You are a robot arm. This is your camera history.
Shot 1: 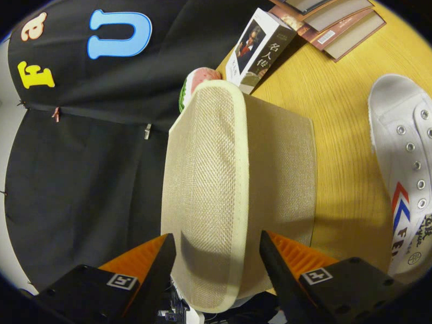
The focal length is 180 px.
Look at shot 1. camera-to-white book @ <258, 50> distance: 27.3 centimetres
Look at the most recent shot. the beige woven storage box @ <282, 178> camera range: 18.2 centimetres
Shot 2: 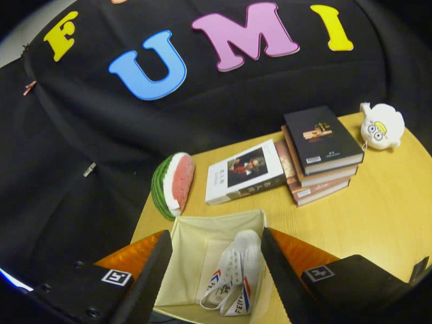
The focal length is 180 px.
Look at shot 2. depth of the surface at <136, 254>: 9.9 centimetres
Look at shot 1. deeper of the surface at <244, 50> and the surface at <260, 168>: The surface at <244, 50>
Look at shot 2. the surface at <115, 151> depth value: 93.8 centimetres
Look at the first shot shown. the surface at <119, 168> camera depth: 100.4 centimetres
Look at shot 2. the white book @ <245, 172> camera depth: 55.4 centimetres
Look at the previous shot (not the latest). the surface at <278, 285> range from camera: 7.9 centimetres
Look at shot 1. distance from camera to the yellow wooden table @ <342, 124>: 19.2 centimetres
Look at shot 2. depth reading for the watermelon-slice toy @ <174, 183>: 60.3 centimetres
